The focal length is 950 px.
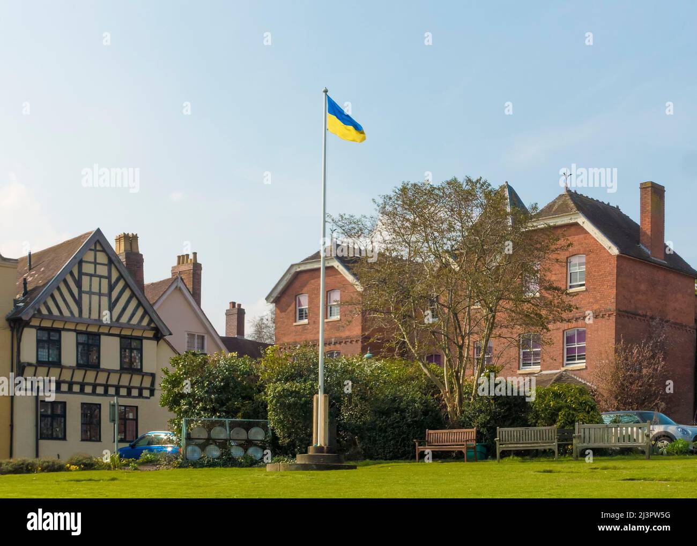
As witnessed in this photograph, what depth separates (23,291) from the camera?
39.2m

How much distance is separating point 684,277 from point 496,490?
30.5m

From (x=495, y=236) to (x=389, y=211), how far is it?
130 inches

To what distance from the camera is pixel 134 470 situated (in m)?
24.9

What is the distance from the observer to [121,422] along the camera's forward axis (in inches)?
1590

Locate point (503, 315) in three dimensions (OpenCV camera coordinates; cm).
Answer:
(567, 156, 3491)

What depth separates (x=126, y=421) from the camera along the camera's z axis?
1597 inches

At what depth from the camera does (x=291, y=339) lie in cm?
4869

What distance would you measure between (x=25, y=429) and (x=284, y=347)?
11.8m

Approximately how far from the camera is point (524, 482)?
17.0 metres

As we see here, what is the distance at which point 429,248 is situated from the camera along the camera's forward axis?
2880cm

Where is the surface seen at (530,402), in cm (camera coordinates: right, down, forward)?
(526, 376, 2755)

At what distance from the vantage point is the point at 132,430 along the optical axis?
40656mm

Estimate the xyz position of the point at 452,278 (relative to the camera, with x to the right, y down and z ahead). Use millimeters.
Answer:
(3059, 150, 28094)

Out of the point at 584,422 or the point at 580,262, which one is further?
the point at 580,262

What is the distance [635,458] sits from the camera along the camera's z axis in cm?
2366

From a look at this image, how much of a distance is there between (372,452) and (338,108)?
1006 centimetres

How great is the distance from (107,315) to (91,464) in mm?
15494
